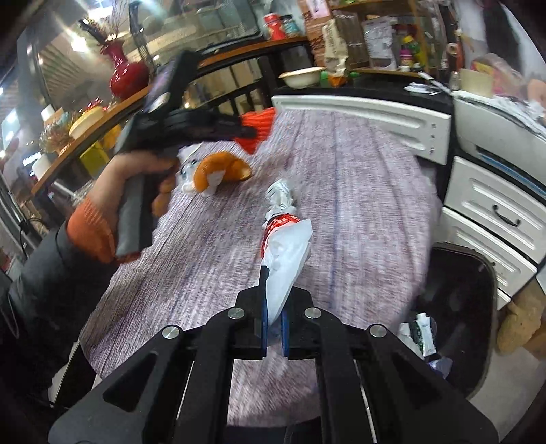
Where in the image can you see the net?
[261, 125]

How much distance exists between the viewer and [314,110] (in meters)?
0.55

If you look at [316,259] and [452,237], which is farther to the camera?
[452,237]

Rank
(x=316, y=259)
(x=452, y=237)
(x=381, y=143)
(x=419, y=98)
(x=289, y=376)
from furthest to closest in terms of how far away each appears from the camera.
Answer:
(x=452, y=237)
(x=419, y=98)
(x=381, y=143)
(x=316, y=259)
(x=289, y=376)

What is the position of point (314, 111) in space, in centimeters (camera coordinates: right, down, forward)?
(11.7, -31.6, 54.1)

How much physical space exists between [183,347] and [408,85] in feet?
2.54

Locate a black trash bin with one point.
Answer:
(457,307)

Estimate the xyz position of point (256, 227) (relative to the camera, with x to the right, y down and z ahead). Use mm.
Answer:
(-23, 8, 264)

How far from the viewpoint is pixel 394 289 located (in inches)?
6.03

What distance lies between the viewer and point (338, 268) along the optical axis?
0.618 ft

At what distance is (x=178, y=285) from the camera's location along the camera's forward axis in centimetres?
23.0

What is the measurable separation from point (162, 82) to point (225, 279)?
0.21 meters

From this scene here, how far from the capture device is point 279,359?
0.468 feet

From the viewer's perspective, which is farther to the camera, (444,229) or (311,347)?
(444,229)

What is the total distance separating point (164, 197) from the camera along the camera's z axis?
19.0 cm

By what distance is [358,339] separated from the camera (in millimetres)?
66

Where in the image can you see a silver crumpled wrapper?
(282, 195)

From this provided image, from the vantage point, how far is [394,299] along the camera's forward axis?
147mm

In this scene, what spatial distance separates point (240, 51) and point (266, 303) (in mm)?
1016

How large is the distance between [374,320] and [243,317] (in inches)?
4.77
